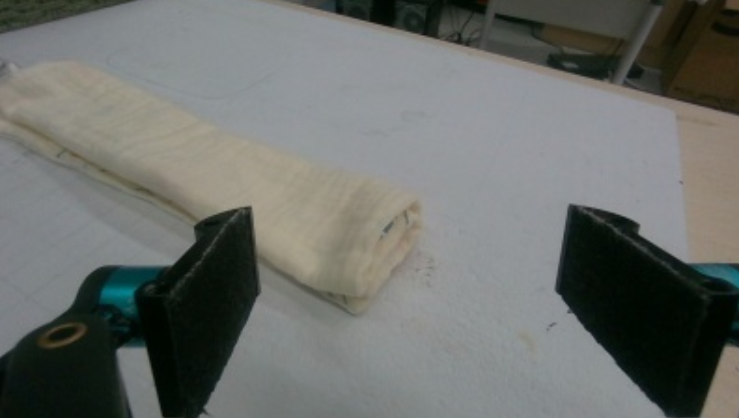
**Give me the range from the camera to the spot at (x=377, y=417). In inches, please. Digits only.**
6.0

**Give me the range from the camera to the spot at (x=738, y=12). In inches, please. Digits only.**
64.8

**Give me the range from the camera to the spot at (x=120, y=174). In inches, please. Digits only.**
8.6

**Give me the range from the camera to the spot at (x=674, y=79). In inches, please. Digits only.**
73.8

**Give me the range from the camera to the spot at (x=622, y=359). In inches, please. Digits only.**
3.1

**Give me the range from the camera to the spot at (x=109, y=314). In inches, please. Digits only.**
2.7

